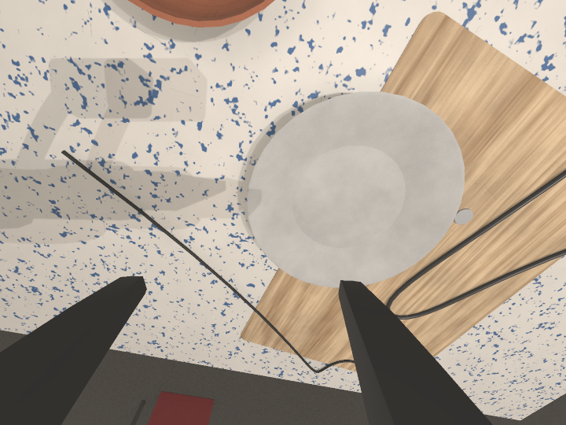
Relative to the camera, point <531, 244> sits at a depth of 10.3 inches.
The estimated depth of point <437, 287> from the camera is 11.5 inches.
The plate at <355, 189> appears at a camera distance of 8.9 inches.
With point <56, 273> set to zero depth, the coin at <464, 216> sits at -1.7 inches.
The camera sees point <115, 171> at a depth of 8.9 inches.
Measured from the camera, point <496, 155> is 8.5 inches away.
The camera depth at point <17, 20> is 6.8 inches.
